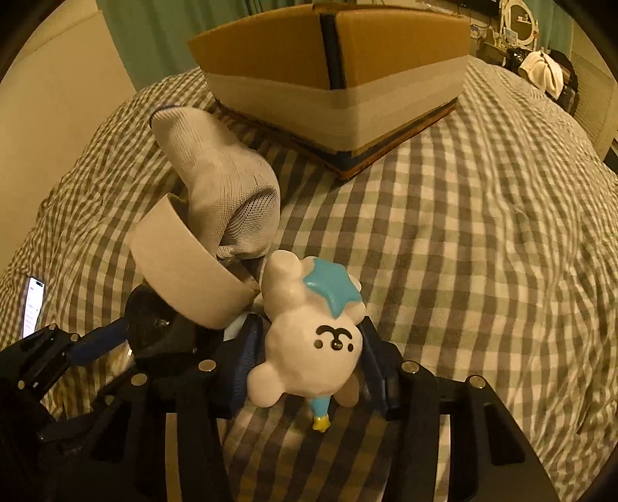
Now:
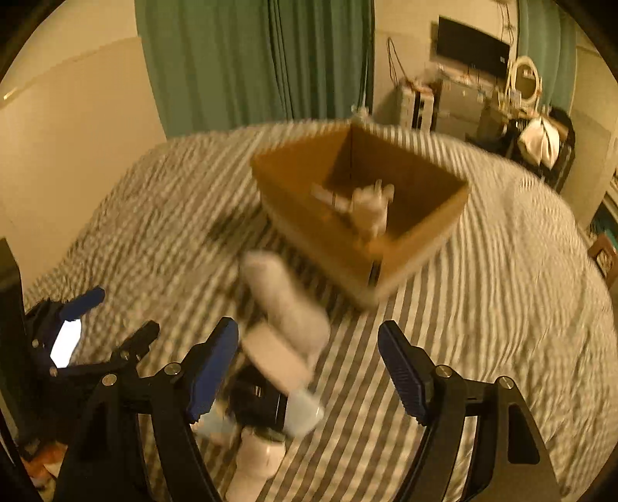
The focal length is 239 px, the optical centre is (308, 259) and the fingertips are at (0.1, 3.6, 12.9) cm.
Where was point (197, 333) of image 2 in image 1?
[117, 243]
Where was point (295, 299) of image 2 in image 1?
[217, 147]
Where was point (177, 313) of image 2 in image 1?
[101, 225]
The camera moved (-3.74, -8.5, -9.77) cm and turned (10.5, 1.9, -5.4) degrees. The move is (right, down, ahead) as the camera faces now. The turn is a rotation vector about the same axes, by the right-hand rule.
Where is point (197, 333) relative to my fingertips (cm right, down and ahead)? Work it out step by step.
Same point in image 1: (117, 243)
Lens distortion: too large to triangulate
Depth by eye ≈ 24.7 cm
Right of the camera ≈ -12.9 cm
Down from the camera ≈ 8.6 cm
From the fingertips = (right, down, depth) - fingertips = (-12.9, 8.6, 24.7) - (0.1, 3.6, 12.9) = (-13.0, 5.0, 11.8) cm
If I closed now, would that point be between the fingertips? no
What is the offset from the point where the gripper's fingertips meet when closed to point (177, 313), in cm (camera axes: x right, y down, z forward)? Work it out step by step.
Same point in image 1: (101, 225)
Lens distortion: too large to triangulate
Depth by eye ≈ 25.5 cm
Right of the camera ≈ -16.1 cm
Down from the camera ≈ 6.6 cm
From the fingertips = (right, down, depth) - fingertips = (-16.1, 6.6, 25.5) - (0.1, 3.6, 12.9) = (-16.2, 3.0, 12.6) cm
If I closed now, would that point be between the fingertips? no
